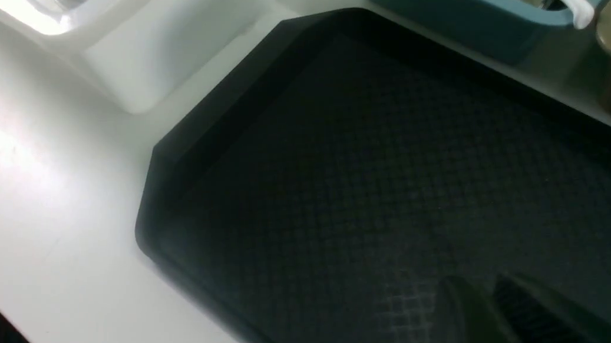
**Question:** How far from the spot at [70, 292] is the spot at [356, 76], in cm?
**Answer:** Approximately 30.3 cm.

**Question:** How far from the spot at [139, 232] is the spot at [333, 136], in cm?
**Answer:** Approximately 17.9 cm.

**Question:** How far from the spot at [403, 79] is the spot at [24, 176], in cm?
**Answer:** Approximately 34.8 cm.

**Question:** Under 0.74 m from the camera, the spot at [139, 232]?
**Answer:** yep

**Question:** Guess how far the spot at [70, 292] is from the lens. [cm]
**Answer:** I'd estimate 41.0 cm.

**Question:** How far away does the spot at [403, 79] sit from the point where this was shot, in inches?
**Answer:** It's about 19.1 in away.

